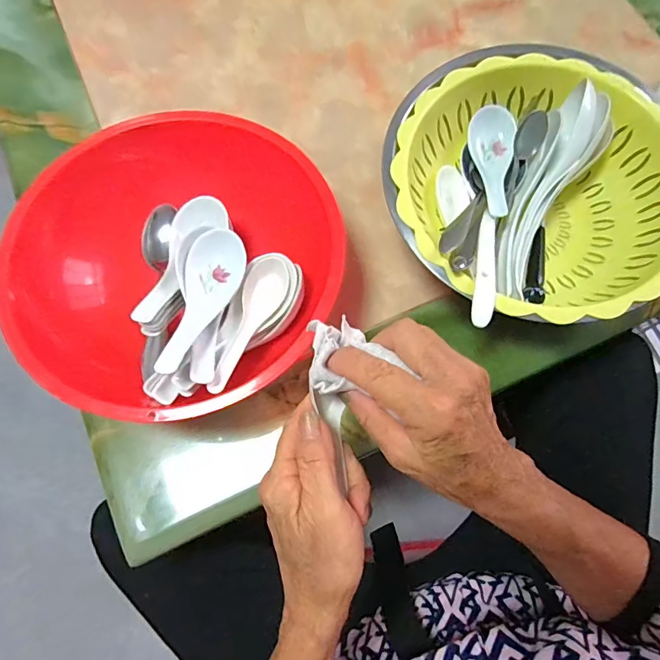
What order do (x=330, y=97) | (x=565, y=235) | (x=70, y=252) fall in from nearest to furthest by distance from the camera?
(x=70, y=252)
(x=565, y=235)
(x=330, y=97)

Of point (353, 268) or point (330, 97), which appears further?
point (330, 97)

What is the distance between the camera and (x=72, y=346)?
34.7 centimetres

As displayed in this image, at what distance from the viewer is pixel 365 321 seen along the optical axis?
412 mm

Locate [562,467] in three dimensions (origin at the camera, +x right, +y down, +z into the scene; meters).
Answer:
(0.275, 0.162, 0.502)

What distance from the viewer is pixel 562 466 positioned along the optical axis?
1.649 feet

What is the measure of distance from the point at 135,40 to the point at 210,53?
0.277 feet

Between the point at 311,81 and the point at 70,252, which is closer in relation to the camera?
the point at 70,252

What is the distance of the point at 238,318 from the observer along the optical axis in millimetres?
364

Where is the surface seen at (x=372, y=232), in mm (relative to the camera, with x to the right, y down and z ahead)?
(42, -91, 434)

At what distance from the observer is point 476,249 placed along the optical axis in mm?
351

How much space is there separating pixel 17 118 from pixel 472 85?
455mm

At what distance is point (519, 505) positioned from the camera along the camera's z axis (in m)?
0.249

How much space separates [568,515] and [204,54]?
1.829 feet

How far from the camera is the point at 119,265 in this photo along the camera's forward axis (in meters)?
0.382

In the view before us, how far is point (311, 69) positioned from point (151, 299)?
31.6 centimetres

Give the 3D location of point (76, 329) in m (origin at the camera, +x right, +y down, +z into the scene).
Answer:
(-0.184, 0.001, 0.353)

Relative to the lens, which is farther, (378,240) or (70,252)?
(378,240)

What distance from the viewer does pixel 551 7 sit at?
20.70 inches

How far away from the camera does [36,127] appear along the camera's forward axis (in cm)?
50.2

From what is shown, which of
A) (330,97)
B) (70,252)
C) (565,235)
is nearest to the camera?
(70,252)

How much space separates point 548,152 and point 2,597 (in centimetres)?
110.4

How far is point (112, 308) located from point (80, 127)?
9.55 inches
